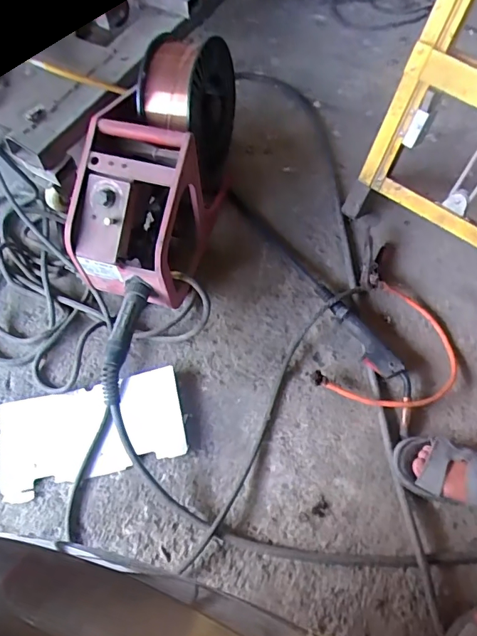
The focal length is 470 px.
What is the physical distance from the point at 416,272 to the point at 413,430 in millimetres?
367

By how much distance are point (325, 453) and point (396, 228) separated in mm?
577

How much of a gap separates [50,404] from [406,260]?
2.732 feet

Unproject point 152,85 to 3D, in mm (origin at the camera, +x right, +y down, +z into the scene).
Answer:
(-164, -447, 896)

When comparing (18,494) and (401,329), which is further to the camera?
(401,329)

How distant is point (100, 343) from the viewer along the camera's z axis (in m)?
0.997

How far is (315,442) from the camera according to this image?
2.911 ft

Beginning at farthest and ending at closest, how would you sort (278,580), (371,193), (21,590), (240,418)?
1. (371,193)
2. (240,418)
3. (278,580)
4. (21,590)

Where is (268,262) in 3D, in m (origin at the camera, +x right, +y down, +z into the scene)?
(0.069, -0.128, 1.072)

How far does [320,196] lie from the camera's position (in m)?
1.136

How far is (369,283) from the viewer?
0.998 m

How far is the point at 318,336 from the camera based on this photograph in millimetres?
991

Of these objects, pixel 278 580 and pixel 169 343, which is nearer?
pixel 278 580

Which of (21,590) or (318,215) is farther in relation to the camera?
(318,215)

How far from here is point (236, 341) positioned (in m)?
0.987

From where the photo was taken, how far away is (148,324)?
1.015 meters

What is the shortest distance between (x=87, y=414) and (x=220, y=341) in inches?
11.94

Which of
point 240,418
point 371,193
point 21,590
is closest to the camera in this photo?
point 21,590

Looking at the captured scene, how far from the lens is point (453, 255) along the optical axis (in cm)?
108.1

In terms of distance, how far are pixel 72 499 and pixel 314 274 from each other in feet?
2.184

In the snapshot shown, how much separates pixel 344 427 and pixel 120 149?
66.8 cm

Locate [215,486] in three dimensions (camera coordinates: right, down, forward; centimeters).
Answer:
(-4.3, 31.2, 86.4)

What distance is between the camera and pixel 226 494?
33.54 inches
